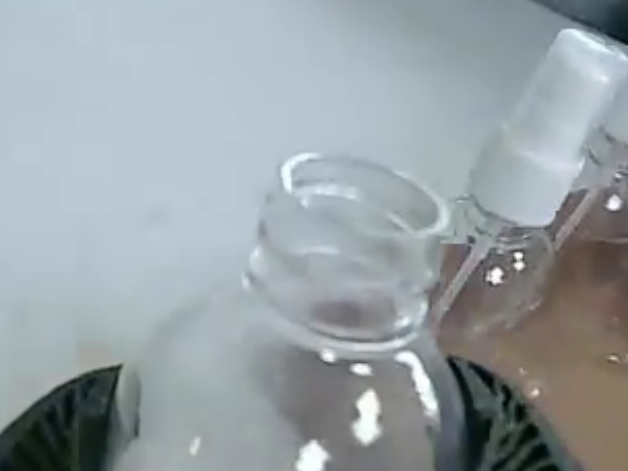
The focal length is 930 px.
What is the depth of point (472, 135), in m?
0.454
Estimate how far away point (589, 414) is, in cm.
33.2
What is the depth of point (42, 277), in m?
0.353
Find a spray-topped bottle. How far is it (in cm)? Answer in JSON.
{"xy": [525, 172], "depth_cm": 21.2}
